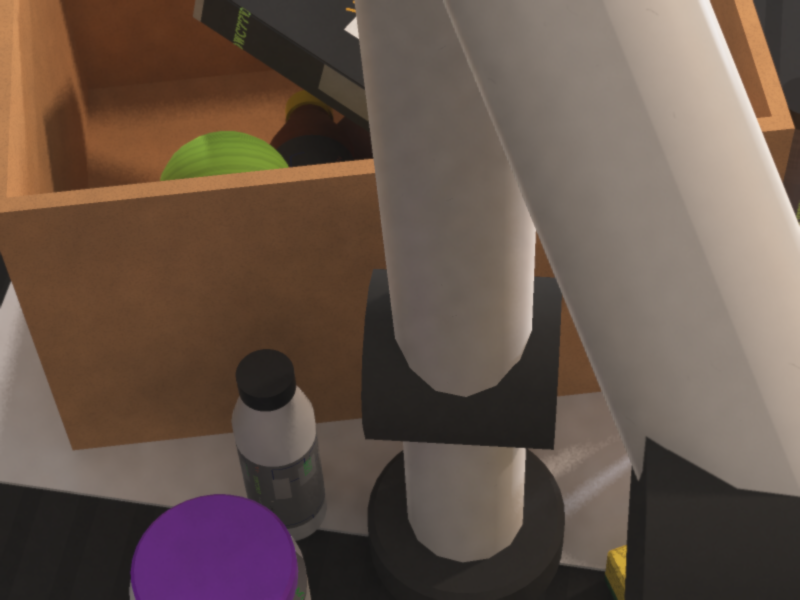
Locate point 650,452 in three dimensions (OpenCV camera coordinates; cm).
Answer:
(6.3, 3.9, 43.3)

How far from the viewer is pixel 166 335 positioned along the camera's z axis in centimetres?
93.2

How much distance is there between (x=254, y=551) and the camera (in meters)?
0.84

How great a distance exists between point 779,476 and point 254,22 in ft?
1.88

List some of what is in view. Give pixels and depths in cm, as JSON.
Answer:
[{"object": "bottle", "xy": [278, 442], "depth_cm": 89.0}]

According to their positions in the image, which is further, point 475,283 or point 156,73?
point 156,73

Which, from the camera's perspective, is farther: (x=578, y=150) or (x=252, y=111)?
(x=252, y=111)

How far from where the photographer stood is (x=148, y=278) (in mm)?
890

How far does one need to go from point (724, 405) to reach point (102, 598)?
23.77 inches

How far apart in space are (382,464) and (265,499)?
3.57 inches

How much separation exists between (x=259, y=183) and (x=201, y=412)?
202mm

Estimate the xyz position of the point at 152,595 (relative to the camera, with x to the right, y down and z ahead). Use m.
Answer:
(-0.120, 0.143, 0.829)

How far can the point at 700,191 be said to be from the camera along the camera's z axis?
421 millimetres

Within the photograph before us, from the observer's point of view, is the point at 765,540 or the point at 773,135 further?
the point at 773,135

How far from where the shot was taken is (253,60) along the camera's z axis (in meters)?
1.18

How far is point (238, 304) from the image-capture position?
916 mm

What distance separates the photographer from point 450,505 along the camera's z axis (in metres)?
0.88

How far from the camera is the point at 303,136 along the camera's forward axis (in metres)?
1.01
